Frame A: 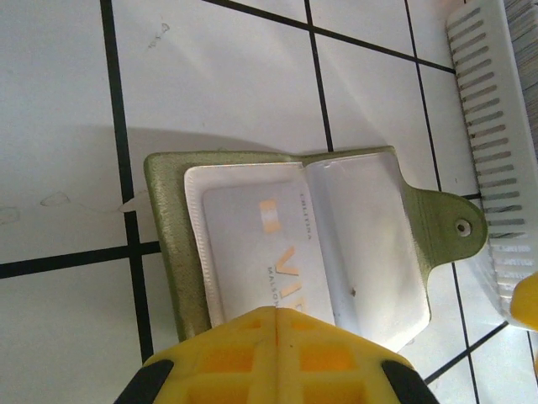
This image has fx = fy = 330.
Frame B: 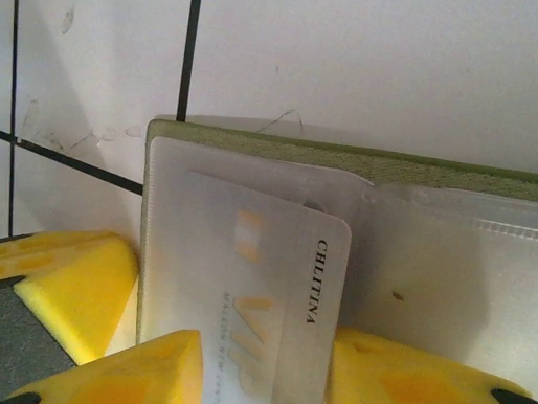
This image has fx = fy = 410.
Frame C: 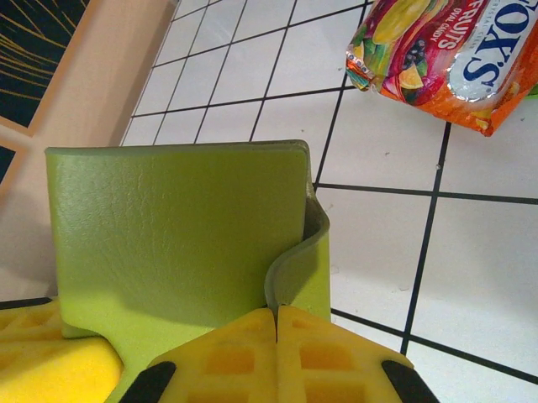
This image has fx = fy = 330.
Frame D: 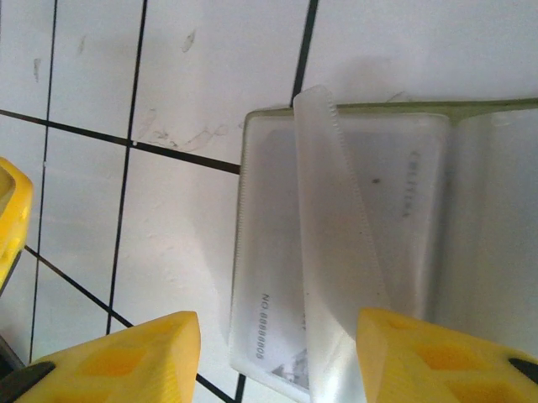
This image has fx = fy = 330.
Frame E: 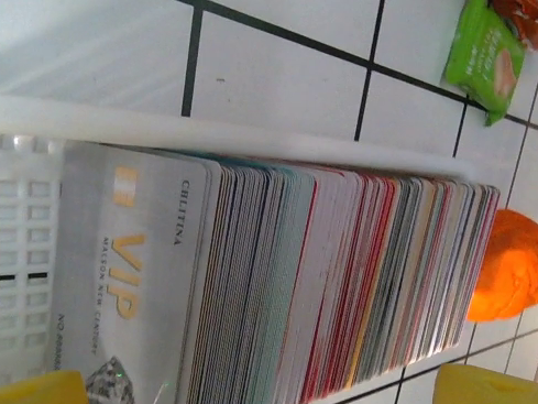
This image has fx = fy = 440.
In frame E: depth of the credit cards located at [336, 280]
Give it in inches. Roughly 5.9 in from the viewpoint.
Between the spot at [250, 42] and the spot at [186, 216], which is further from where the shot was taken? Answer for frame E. It would be the spot at [250, 42].
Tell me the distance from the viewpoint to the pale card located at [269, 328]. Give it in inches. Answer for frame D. 4.7 in or so.
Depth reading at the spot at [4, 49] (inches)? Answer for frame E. The spot at [4, 49] sits about 4.9 in away.
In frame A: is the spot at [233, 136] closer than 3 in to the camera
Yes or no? no
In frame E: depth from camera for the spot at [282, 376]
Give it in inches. 5.6 in, roughly.
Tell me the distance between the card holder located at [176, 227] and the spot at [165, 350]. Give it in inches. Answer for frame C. About 1.6 in, straight-line.
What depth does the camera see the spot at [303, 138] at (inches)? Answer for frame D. The spot at [303, 138] sits about 3.9 in away.
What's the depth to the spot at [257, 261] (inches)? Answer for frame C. Looks like 3.7 in.
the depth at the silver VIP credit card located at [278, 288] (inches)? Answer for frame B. Its depth is about 3.8 in.
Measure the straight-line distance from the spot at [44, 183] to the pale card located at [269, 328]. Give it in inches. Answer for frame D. Somewhere around 8.3 in.
